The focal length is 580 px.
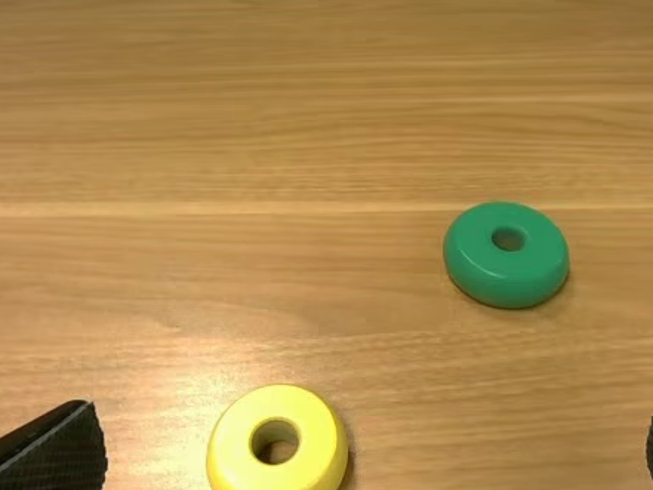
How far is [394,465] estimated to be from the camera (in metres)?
0.209

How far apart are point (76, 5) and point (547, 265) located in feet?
1.478

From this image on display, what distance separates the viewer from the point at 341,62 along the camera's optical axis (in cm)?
41.9

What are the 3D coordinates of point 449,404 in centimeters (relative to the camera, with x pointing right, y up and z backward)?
(4.8, -6.3, -22.5)

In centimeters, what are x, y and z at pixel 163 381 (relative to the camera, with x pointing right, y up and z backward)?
(-6.5, -5.5, -24.0)

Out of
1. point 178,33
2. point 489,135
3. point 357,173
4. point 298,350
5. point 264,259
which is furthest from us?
point 178,33

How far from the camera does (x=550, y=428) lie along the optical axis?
0.216 meters

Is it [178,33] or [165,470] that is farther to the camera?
[178,33]

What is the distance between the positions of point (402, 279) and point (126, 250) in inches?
5.34

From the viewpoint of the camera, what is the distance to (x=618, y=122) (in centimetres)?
35.7

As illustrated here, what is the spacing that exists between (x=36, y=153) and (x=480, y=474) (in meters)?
0.302

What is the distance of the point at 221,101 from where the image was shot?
0.387 metres

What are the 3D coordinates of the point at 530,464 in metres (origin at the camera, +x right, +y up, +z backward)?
(0.074, -0.080, -0.206)

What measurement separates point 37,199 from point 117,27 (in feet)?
0.682

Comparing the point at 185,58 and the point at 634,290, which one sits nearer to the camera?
the point at 634,290

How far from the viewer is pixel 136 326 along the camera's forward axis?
0.259 meters

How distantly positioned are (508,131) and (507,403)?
0.628 feet

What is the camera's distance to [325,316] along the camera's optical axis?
10.20 inches

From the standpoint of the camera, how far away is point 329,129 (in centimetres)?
36.1

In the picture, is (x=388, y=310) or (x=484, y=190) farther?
(x=484, y=190)

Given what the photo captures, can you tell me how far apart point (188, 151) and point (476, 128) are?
176 millimetres

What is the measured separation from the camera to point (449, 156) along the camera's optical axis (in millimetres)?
337

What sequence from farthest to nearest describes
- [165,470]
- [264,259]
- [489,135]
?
[489,135] → [264,259] → [165,470]
